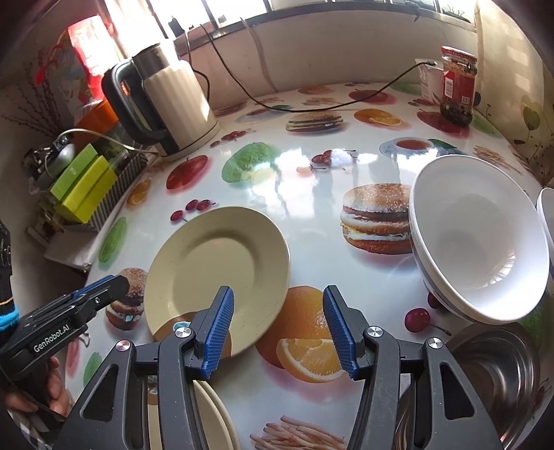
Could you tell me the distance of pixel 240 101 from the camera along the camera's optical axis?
1.567 feet

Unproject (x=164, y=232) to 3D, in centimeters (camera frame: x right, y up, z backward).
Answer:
(-14.5, 0.4, -24.8)

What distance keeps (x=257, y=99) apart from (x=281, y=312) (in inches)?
19.78

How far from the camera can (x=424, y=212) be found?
106mm

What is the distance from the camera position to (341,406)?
0.332 ft

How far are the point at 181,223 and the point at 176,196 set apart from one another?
64mm

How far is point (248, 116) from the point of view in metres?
0.393

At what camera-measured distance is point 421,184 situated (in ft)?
0.333

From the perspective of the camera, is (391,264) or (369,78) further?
(369,78)

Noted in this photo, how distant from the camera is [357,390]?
0.345 feet

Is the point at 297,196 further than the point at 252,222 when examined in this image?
Yes

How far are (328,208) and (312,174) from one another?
0.055 metres

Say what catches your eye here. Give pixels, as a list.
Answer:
- steel bowl (492,377)
- red-lidded jar (457,87)

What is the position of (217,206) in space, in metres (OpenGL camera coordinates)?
(-0.070, 0.034, -0.245)

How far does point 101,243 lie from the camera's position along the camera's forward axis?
32.7 cm

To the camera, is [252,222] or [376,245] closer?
[376,245]

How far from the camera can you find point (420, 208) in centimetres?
10.3

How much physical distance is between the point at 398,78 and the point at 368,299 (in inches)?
20.83
